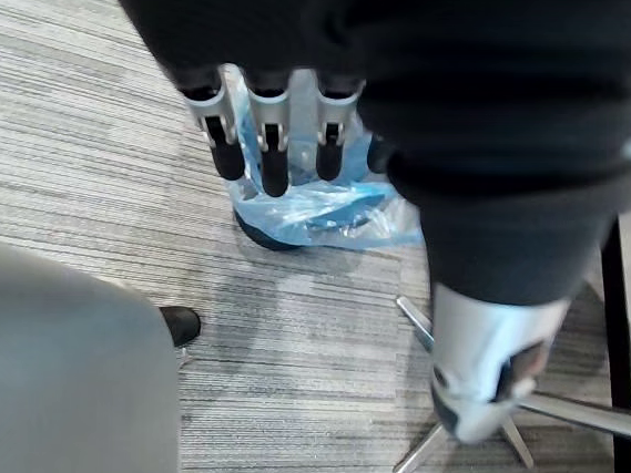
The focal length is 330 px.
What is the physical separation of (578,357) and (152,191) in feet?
3.10

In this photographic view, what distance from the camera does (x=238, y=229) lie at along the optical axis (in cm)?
56.6

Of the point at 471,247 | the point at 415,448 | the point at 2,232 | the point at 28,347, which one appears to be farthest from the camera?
the point at 415,448

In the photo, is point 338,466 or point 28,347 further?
point 338,466

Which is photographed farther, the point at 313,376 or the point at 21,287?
the point at 313,376

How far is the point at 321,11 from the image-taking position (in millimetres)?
51

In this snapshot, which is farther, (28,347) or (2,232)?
(2,232)

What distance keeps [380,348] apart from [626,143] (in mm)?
616

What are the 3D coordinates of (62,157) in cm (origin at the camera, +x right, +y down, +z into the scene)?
(-37.3, -11.6, 49.8)

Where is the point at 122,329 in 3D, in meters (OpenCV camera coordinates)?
(-0.073, 0.035, 0.126)

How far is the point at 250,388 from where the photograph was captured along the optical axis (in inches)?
20.63

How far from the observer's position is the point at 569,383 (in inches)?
28.92

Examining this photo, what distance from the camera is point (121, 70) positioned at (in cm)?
55.4

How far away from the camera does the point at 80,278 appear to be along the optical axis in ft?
0.41

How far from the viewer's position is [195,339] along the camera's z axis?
51.0 cm

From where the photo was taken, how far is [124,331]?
0.415 ft

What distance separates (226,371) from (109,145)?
395mm

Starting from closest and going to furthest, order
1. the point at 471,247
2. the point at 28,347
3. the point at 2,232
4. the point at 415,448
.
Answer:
1. the point at 471,247
2. the point at 28,347
3. the point at 2,232
4. the point at 415,448

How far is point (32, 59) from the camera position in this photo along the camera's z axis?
513 mm

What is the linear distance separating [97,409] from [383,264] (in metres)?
0.58

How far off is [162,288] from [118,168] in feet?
0.65

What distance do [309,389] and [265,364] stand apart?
0.09 metres

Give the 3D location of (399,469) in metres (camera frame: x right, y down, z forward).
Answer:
(0.146, 0.402, 0.570)
